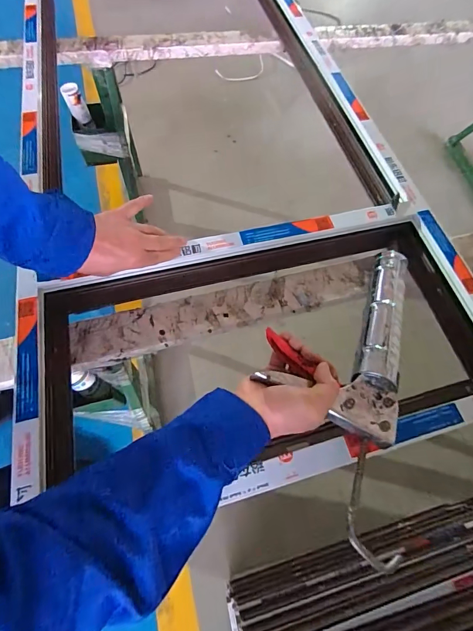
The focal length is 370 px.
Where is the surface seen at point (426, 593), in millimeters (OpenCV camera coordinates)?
(312, 437, 717)

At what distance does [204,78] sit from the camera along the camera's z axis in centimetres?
190.7

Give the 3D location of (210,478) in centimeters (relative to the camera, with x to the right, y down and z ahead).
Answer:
(-2.6, 14.5, 38.5)

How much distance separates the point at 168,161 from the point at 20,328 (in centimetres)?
154.6

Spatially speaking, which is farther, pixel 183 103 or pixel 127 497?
pixel 183 103

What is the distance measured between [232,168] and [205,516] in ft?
5.666

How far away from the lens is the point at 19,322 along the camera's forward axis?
486 millimetres

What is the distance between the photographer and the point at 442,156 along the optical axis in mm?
1850

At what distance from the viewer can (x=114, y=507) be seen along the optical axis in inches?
13.58

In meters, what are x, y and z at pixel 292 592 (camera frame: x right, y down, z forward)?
(0.113, 0.546, 0.891)

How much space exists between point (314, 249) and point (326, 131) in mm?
1718

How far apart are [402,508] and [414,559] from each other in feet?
1.457

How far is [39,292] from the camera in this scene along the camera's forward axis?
0.520 m

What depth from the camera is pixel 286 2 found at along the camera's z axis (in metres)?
0.853

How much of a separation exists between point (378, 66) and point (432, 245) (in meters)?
1.959

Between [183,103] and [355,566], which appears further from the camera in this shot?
[183,103]

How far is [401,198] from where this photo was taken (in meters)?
0.616

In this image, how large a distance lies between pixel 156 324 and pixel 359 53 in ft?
7.449

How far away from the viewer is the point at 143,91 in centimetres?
181.3

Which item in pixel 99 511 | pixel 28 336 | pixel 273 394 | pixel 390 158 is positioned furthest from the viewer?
pixel 390 158

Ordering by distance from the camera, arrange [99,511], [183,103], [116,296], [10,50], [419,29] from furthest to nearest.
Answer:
[183,103] → [419,29] → [10,50] → [116,296] → [99,511]

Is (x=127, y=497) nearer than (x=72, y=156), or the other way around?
(x=127, y=497)

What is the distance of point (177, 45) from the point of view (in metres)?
0.821
